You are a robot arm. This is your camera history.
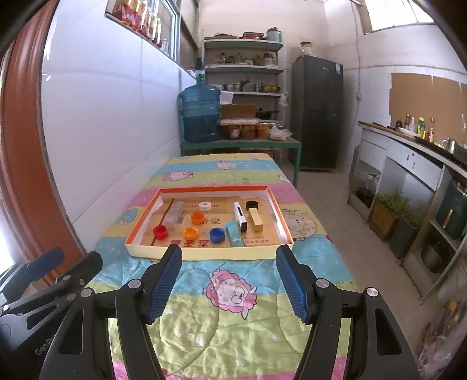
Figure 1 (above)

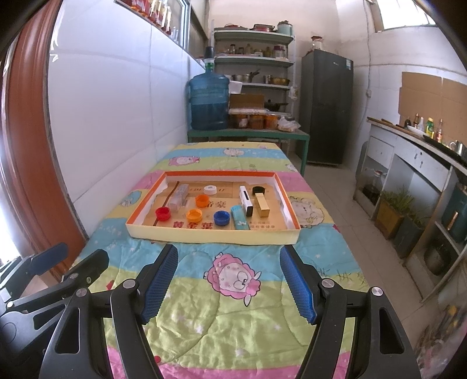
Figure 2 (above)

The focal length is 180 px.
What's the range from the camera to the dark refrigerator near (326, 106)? 168.3 cm
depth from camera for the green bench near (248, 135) 109.8 cm
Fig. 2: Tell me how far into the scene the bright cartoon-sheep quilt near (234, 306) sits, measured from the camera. 19.7 cm
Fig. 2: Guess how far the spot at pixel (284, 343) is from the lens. 15.0 cm
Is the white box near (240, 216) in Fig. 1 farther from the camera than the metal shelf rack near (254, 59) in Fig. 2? no
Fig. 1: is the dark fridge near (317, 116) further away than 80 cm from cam yes
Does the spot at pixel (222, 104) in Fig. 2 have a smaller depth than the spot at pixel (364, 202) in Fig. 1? yes
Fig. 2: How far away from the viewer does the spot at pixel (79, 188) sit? 26.9 cm
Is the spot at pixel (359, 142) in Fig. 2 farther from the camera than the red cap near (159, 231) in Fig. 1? yes
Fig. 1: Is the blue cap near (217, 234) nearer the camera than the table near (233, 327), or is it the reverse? the table
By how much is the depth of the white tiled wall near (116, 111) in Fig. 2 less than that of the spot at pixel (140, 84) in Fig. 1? 12.6 cm
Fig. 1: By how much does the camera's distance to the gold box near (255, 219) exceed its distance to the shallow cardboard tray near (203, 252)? 8.5 cm
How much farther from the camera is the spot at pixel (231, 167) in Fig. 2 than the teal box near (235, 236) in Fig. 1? 24.6 cm
